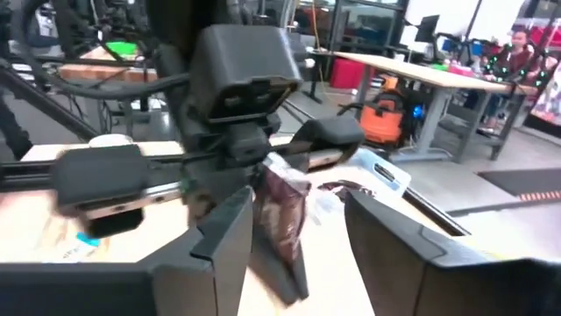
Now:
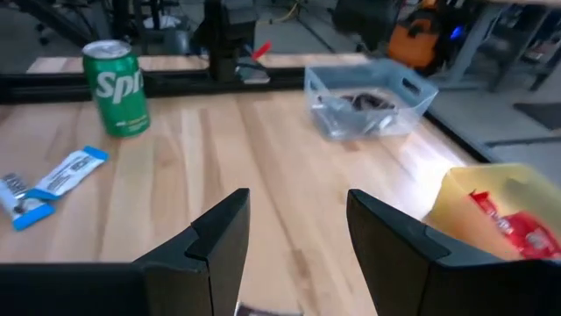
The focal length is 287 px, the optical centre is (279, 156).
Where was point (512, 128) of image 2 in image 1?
[481, 195]
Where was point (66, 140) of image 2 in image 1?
[58, 228]
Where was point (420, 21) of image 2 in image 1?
[385, 102]
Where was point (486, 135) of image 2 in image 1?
[458, 203]
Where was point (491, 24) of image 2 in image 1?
[445, 103]
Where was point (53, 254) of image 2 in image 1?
out of view
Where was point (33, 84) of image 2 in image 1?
[30, 172]
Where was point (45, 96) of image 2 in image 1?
[40, 184]
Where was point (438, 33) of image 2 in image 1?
[402, 112]
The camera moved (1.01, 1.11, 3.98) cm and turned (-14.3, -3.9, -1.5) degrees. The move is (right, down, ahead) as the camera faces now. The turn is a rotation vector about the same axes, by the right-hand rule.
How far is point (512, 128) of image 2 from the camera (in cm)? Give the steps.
Match in image 1: (481, 195)
Lens distortion: small
Without the rotation = (481, 195) rotated by (14.3, 3.9, 1.5) degrees = (510, 129)
Parallax in x = 510 - 512 = -2 px, too small to triangulate
Depth ≈ 229.3 cm
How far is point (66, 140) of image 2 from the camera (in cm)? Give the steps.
Match in image 1: (58, 228)
Lens distortion: small
Without the rotation = (58, 228) rotated by (14.3, 3.9, 1.5) degrees = (92, 148)
Parallax in x = 92 - 66 = 26 px
Pixels from centre = 92 - 279 = -187 px
Depth = (focal length × move right - pixels from centre × move ahead) / parallax = (287 × 1.01 - (-187) × 3.98) / 26 = (289.87 - (-744.26)) / 26 = 1034.13 / 26 = 39.8 cm
